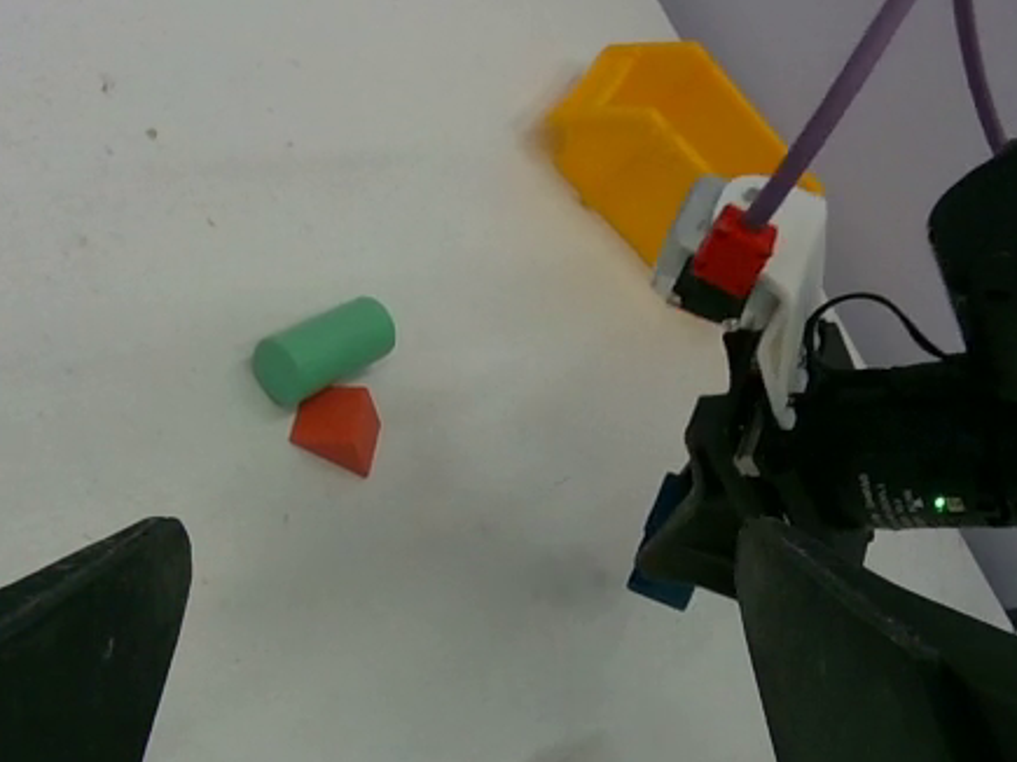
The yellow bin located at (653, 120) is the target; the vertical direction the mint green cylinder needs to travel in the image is up.
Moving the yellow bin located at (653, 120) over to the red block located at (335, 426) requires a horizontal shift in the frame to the left.
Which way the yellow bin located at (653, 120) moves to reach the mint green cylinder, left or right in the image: left.
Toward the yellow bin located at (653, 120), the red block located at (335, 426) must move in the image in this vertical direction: up.
